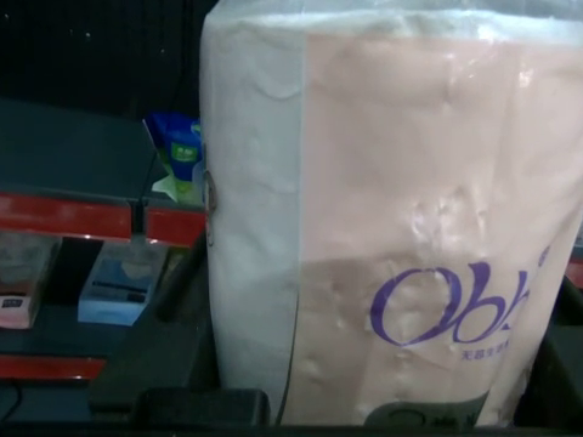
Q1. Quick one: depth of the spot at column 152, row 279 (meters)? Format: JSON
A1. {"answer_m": 0.776}

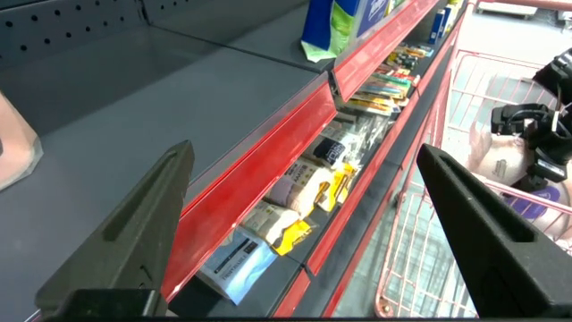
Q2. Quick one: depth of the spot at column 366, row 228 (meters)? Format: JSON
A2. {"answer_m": 1.125}

